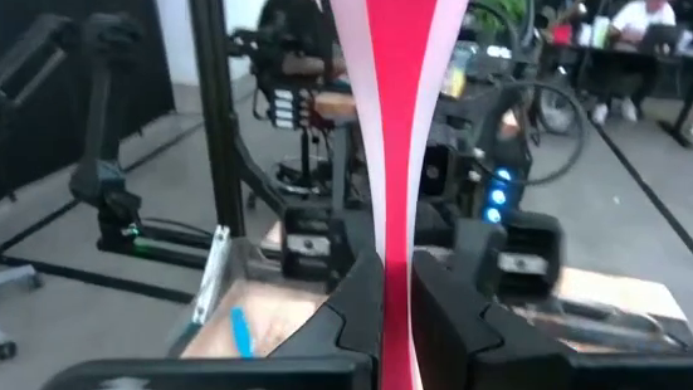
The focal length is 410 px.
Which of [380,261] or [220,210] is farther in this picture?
[220,210]

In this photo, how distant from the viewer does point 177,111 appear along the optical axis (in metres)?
3.79

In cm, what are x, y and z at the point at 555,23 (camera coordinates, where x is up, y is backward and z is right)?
(148.1, -348.1, 180.4)

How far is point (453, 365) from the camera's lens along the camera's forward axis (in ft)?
0.22

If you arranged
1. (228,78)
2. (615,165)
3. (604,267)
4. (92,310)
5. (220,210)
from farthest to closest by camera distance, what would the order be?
(615,165) > (604,267) > (92,310) > (220,210) > (228,78)

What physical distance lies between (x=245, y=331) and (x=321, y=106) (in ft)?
3.79

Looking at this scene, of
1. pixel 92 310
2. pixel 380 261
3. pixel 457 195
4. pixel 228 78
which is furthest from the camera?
pixel 92 310

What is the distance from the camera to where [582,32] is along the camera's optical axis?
11.326ft

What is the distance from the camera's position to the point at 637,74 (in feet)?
11.56

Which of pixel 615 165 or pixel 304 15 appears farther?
pixel 615 165

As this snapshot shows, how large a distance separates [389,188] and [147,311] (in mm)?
1919

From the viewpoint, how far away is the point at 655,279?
1.97 meters

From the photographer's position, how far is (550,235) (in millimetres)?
260

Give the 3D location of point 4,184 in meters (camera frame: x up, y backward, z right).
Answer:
(0.061, -2.459, -1.988)

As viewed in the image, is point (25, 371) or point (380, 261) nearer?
point (380, 261)

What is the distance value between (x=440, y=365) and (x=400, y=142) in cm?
4.5

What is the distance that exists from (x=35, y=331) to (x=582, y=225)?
275.8 cm

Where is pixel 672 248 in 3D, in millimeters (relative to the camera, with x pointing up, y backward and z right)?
(-300, -2208, 1830)

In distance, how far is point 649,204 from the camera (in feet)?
8.61

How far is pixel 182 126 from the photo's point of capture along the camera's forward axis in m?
3.60

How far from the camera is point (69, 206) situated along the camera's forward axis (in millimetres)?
2461

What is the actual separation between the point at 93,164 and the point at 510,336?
0.74 m

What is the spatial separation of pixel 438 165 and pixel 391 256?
0.639ft
